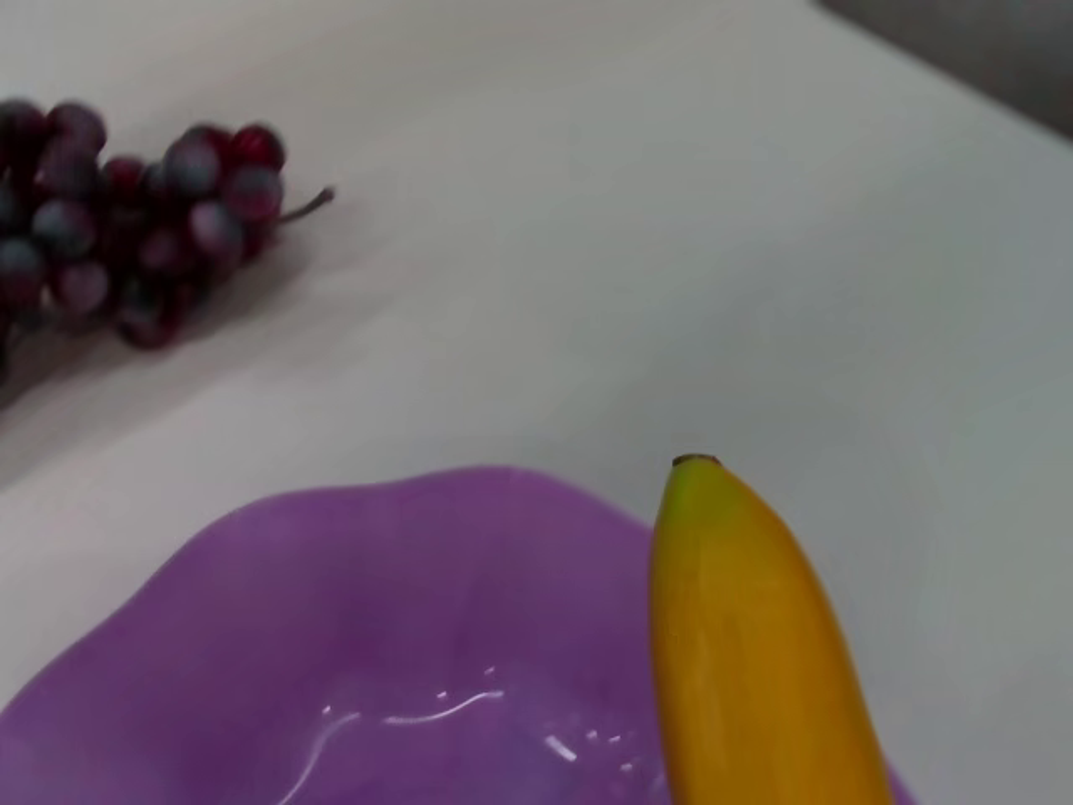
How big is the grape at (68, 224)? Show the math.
True span ≈ 1.9 cm
Edges: (46, 247), (85, 208)
Apparent span = √((85 - 46)² + (247 - 208)²) = 55 px
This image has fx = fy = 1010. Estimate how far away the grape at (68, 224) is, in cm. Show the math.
Distance = focal length · true span / apparent span = 1010 · 1.9 / 55 = 34.9 cm
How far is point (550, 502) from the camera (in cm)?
33.6
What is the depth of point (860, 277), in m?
0.43
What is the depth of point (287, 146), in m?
0.47
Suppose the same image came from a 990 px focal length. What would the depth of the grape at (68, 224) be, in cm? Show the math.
Distance = focal length · true span / apparent span = 990 · 1.9 / 55 = 34.2 cm
